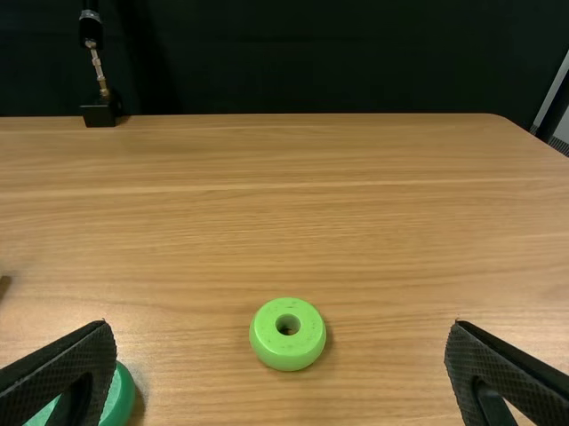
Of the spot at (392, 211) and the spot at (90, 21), the spot at (392, 211) is lower.
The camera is 23 cm above the tabletop.
